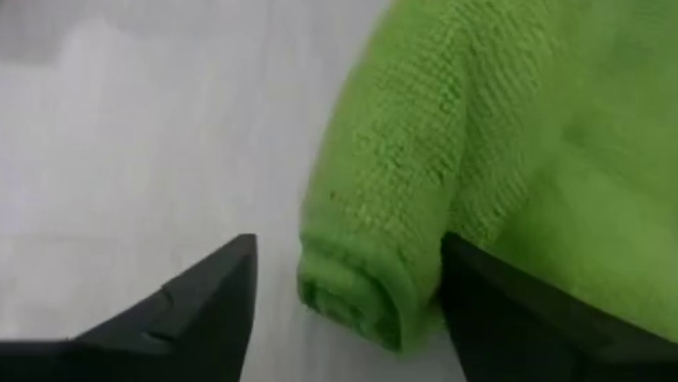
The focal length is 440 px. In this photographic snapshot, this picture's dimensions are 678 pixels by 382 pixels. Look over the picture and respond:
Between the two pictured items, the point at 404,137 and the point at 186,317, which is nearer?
the point at 186,317

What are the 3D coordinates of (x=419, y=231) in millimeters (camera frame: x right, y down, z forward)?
(16, 8, 92)

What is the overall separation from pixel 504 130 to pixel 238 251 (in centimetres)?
6.4

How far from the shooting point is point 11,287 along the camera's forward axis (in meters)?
0.136

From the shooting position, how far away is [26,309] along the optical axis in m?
0.133

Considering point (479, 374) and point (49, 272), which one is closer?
point (479, 374)

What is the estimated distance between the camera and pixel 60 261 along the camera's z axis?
5.32 inches

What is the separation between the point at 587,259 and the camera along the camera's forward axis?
10.9cm

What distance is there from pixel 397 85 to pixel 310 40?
56 mm

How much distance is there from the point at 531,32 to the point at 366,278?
0.065 m

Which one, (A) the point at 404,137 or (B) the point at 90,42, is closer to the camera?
(A) the point at 404,137

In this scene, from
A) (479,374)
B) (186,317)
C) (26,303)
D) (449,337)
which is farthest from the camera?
(26,303)

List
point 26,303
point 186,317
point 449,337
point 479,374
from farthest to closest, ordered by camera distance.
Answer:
point 26,303 → point 449,337 → point 479,374 → point 186,317

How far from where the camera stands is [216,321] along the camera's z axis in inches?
2.74

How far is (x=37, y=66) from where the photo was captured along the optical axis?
6.30 inches

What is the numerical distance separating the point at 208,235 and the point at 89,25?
101mm

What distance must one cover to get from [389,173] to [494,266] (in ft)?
0.090

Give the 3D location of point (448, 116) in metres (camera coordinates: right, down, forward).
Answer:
(0.023, -0.016, 0.095)

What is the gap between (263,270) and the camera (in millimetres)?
123

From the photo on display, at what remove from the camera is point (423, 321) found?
0.100m

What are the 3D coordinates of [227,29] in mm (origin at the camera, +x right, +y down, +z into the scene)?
(-39, -56, 148)

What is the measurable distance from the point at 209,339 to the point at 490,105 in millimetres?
75

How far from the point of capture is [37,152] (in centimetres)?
14.9
